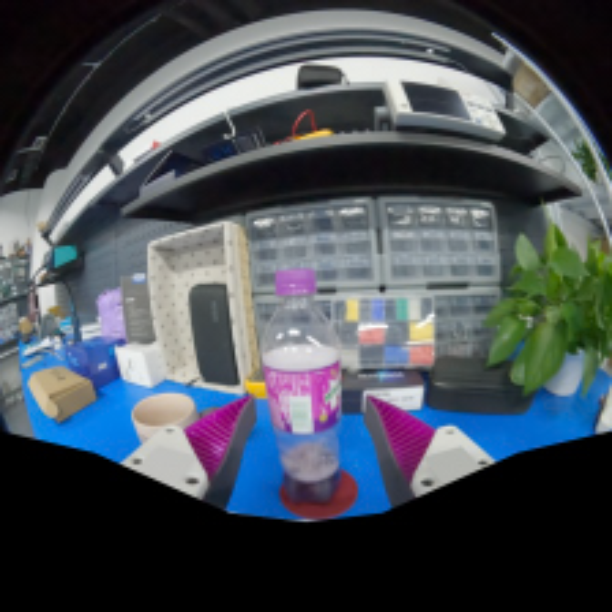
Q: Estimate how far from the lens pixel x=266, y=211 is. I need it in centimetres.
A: 48.2 centimetres.
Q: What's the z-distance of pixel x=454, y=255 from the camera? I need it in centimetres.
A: 40.8 centimetres.
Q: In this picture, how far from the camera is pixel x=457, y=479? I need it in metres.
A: 0.052 metres.
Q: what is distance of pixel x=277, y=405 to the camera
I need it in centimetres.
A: 16.4 centimetres.
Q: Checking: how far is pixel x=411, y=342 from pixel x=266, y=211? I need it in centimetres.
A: 39.2 centimetres.
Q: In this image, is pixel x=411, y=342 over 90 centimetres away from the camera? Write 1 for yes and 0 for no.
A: 0
